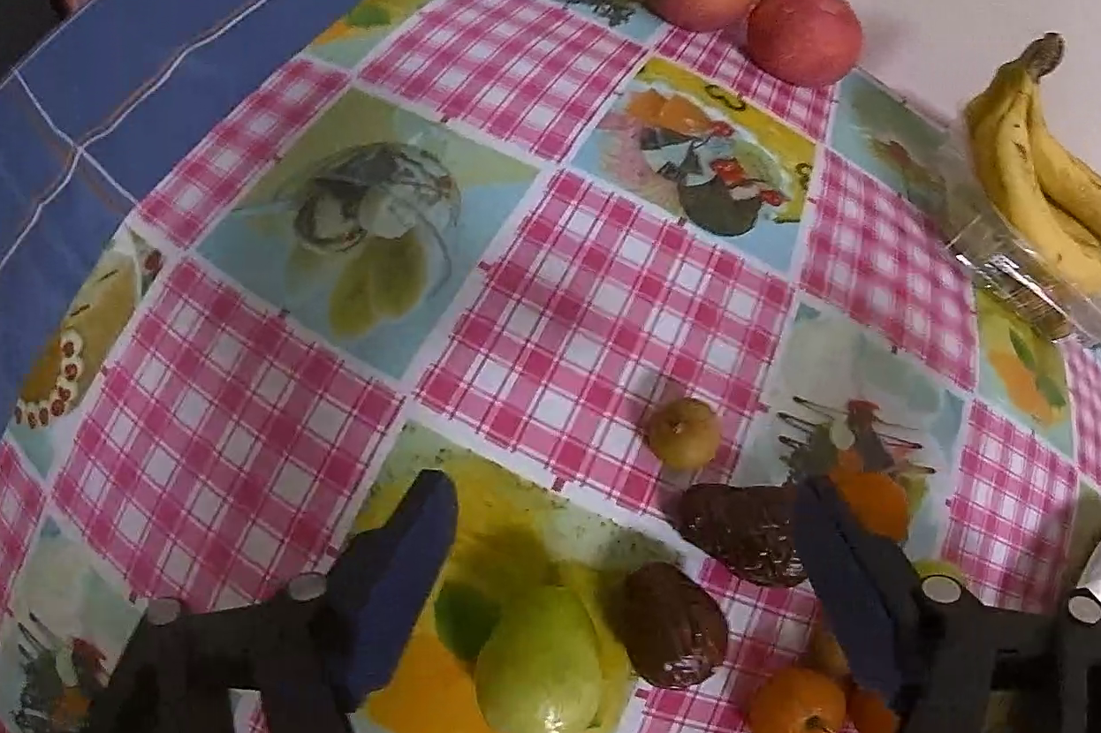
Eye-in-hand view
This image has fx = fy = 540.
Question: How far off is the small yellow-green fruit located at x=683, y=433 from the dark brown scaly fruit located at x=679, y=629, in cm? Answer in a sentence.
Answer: distance from the dark brown scaly fruit located at x=679, y=629 to the small yellow-green fruit located at x=683, y=433 is roughly 6.7 centimeters

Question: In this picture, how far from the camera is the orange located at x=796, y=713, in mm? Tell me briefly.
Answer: The depth of the orange located at x=796, y=713 is 145 millimeters.

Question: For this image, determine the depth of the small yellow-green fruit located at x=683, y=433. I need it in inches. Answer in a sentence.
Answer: From where the picture was taken, the small yellow-green fruit located at x=683, y=433 is about 7.2 inches away.

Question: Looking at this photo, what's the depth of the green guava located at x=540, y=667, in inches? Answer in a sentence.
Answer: The green guava located at x=540, y=667 is at a depth of 5.1 inches.

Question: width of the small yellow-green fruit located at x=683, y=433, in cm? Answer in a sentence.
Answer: The small yellow-green fruit located at x=683, y=433 has a width of 2.6 centimeters.

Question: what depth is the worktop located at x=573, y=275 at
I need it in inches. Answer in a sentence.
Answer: Measured from the camera, the worktop located at x=573, y=275 is 8.7 inches away.

